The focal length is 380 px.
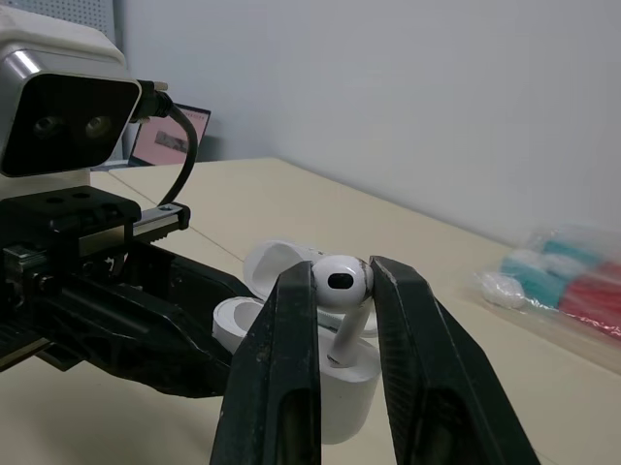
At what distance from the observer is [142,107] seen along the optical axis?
145 millimetres

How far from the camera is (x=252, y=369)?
63 millimetres

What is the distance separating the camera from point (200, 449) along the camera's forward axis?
0.687ft

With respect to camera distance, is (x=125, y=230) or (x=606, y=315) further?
(x=606, y=315)

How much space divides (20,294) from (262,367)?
0.310 ft

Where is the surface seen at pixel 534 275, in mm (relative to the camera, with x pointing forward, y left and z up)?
(461, -272, -51)

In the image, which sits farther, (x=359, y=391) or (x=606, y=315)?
(x=606, y=315)

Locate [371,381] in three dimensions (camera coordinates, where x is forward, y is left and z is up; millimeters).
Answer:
(96, -15, -37)

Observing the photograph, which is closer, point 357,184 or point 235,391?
point 235,391

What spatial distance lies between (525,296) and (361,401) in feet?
1.353

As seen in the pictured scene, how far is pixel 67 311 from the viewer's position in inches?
4.21

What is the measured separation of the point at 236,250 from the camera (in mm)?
458

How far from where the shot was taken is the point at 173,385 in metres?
0.100

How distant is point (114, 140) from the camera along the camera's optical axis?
0.455 feet

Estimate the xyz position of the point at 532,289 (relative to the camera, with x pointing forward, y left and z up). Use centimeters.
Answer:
(44.3, -25.9, -6.5)

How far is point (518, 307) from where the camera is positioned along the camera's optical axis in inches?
16.95

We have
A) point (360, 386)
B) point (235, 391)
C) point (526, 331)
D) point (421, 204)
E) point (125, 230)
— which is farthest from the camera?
point (421, 204)

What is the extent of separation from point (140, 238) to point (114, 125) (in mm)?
46

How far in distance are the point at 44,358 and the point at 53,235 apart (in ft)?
0.158

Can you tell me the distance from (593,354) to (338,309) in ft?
1.316

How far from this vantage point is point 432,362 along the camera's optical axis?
0.062m

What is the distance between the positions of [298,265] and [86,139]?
0.294 ft

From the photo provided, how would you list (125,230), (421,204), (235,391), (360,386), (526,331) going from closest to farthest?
(235,391)
(360,386)
(125,230)
(526,331)
(421,204)
